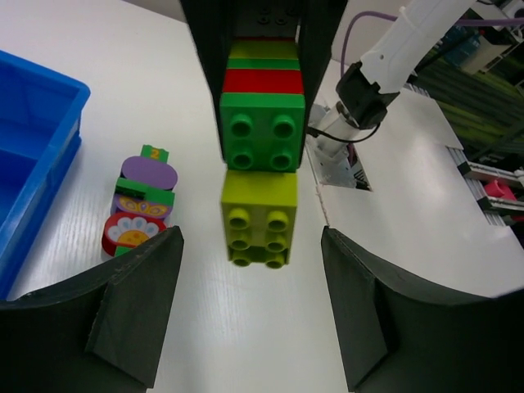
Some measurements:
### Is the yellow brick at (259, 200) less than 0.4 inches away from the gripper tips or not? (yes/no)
No

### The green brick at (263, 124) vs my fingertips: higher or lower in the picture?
Higher

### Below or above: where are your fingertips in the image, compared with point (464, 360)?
Above

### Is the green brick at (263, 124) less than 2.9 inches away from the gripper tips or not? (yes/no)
Yes

